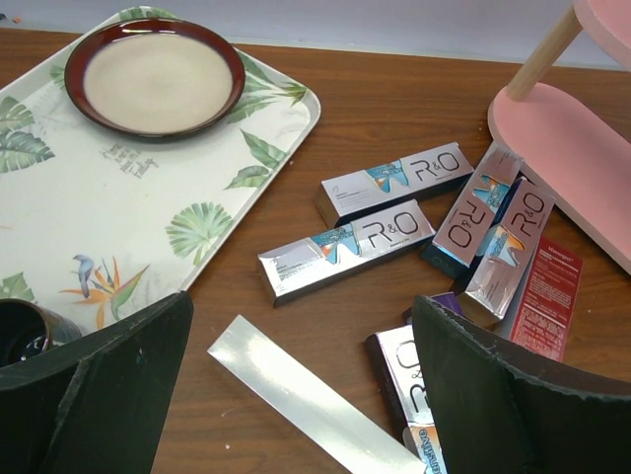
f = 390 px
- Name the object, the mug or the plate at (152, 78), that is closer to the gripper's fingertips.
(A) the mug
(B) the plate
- A
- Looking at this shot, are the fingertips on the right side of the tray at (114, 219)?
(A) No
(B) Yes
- B
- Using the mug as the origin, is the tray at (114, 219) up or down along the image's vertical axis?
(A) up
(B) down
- A
